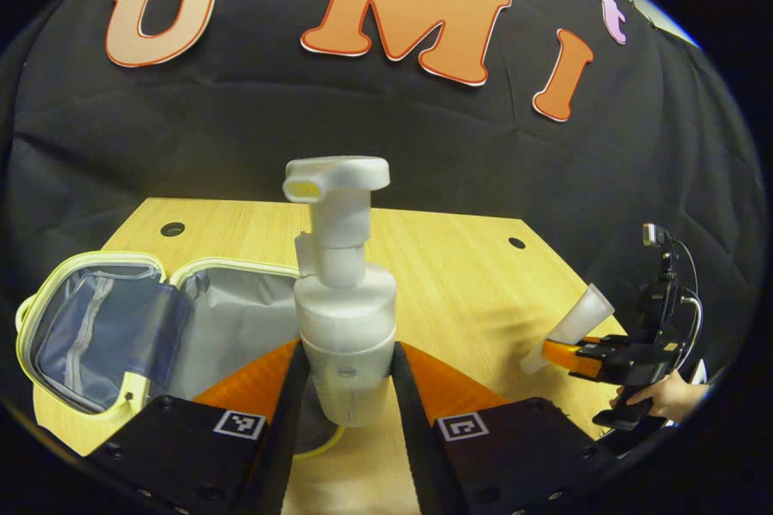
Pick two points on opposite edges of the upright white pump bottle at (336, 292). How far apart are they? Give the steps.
Actual size: about 4.1 cm
Edges: (294, 295), (396, 288)
Size in pixels = sqrt((396 - 294)^2 + (295 - 288)^2) = 102 px
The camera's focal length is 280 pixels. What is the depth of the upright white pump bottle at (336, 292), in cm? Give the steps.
Depth = focal length * actual size / size in pixels = 280 * 4.1 / 102 = 11.3 cm
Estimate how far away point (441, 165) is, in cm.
61.9
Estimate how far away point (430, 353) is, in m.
0.365
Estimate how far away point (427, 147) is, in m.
0.583
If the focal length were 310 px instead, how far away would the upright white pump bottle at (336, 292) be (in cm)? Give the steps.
Depth = focal length * actual size / size in pixels = 310 * 4.1 / 102 = 12.5 cm
